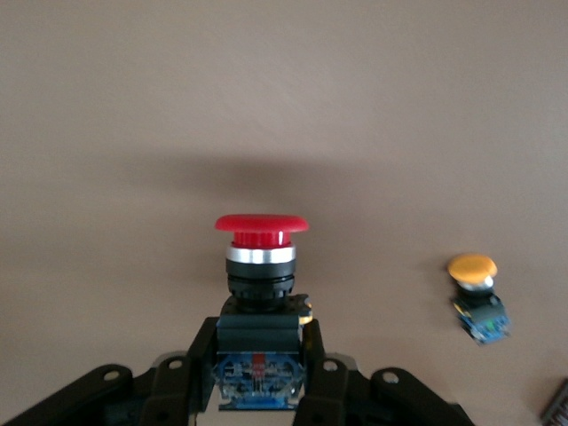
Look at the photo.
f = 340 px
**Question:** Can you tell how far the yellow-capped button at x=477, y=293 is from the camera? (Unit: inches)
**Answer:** 12.4

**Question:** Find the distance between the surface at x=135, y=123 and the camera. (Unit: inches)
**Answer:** 11.5

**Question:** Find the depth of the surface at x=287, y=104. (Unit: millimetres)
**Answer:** 294

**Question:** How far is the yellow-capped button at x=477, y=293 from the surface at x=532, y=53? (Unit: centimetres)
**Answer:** 21.5

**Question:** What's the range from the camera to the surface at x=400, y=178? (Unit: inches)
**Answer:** 12.3

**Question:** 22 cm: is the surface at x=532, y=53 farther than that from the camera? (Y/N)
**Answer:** Y.

